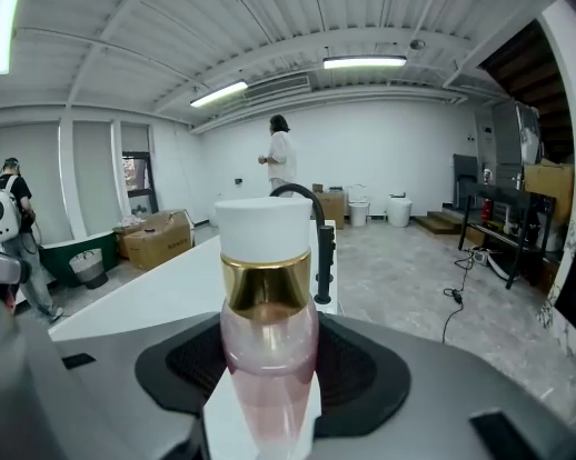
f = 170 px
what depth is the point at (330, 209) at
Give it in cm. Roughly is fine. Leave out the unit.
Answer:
287
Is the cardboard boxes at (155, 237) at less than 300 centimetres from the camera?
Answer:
Yep.
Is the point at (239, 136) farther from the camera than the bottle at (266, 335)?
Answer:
Yep.
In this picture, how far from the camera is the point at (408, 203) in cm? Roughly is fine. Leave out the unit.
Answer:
262
